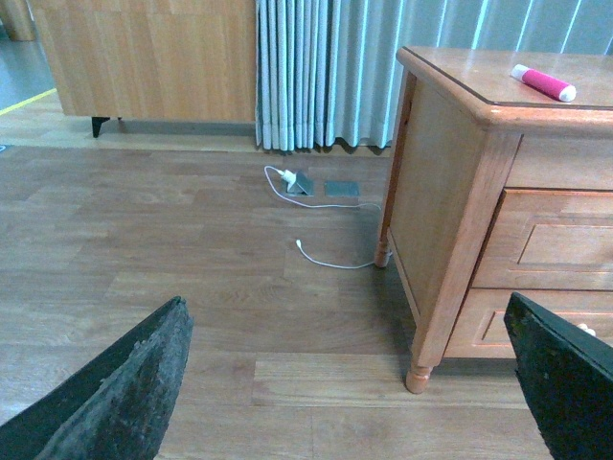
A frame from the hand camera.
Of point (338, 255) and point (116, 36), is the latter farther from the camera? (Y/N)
Y
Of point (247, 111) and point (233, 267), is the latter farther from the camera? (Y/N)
N
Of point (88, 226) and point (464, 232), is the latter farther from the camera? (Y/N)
N
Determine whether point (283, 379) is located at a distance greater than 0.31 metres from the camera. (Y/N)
Y
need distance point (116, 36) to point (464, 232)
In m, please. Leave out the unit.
1.583
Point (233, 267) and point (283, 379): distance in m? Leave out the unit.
0.359
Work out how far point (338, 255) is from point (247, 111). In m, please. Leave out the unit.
0.913
